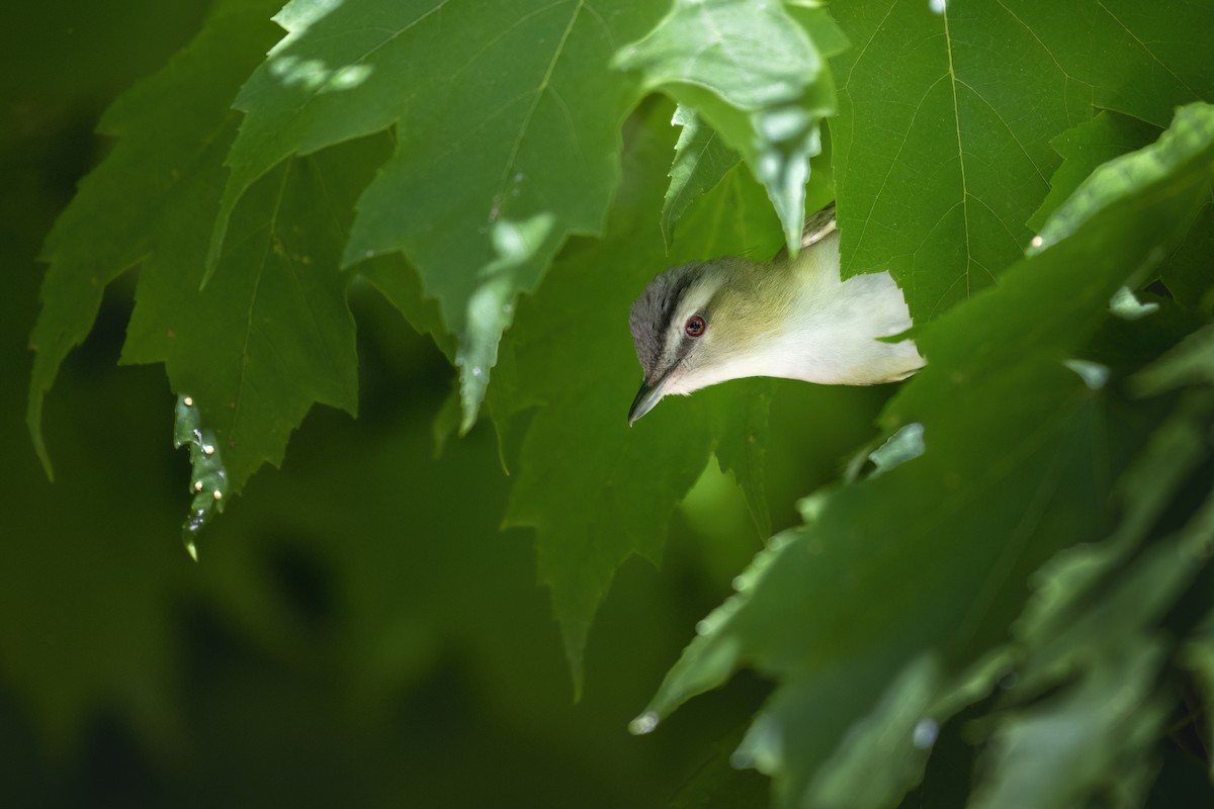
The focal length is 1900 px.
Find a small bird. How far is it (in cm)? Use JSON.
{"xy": [769, 322], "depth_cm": 27.9}
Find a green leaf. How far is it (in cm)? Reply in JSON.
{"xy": [578, 405], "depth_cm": 27.0}
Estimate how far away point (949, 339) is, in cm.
19.5
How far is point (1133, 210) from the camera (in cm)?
19.4
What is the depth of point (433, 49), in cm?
22.3
